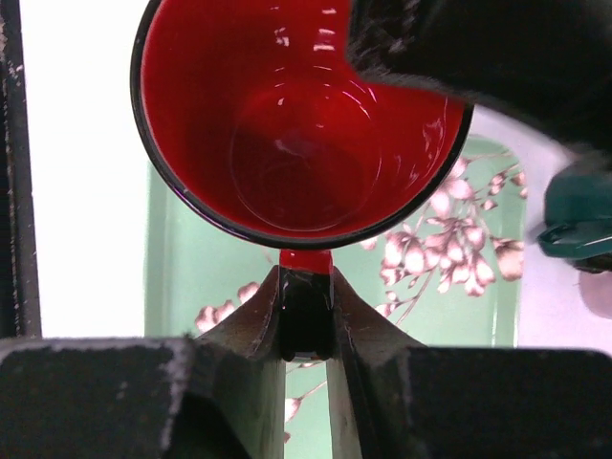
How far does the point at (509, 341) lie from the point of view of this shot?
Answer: 13.2 inches
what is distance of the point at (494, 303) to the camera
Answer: 13.3 inches
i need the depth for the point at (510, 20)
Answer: 2.6 inches
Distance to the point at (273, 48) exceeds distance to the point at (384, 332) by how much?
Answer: 2.2 inches
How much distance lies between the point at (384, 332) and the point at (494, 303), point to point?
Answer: 11.8 inches
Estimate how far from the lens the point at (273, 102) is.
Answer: 6.0 inches
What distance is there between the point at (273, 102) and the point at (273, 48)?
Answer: 0.8 inches
